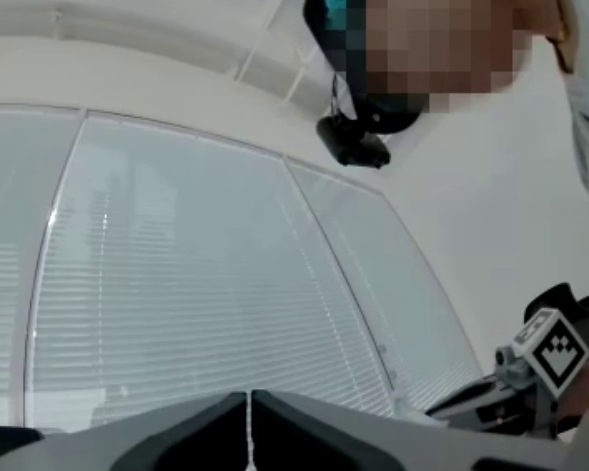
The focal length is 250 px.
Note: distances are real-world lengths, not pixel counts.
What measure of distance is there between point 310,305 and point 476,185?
1813 mm

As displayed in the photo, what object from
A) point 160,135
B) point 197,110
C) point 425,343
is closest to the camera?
point 160,135

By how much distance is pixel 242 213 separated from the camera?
0.99 metres

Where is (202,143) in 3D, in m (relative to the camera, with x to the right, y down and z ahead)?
(-0.440, -0.464, 1.172)

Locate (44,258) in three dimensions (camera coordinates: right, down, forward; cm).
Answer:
(-61.7, 3.4, 44.0)

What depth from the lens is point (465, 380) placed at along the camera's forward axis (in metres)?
1.21

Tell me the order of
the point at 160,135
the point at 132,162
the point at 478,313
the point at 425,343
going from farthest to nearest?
the point at 478,313 → the point at 425,343 → the point at 160,135 → the point at 132,162

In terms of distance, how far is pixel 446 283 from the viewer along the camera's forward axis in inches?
70.54

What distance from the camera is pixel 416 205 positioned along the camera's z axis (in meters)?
2.18

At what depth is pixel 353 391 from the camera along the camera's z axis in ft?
2.42

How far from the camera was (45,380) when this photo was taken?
29.9 cm

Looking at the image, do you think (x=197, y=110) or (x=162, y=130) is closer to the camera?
(x=162, y=130)

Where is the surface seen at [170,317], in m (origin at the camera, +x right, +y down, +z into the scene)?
(-0.314, 0.204, 0.563)

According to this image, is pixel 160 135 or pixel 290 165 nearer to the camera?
pixel 160 135

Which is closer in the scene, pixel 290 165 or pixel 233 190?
pixel 233 190

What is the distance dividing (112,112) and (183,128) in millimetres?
353

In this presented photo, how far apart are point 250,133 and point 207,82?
730 mm

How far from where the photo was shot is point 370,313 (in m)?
1.06

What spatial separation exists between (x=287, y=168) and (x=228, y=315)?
3.393 feet

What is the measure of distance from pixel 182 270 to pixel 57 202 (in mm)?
443

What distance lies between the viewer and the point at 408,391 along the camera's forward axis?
886 millimetres

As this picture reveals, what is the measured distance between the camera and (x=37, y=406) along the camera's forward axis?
25.7 centimetres

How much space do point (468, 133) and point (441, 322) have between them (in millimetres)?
1595
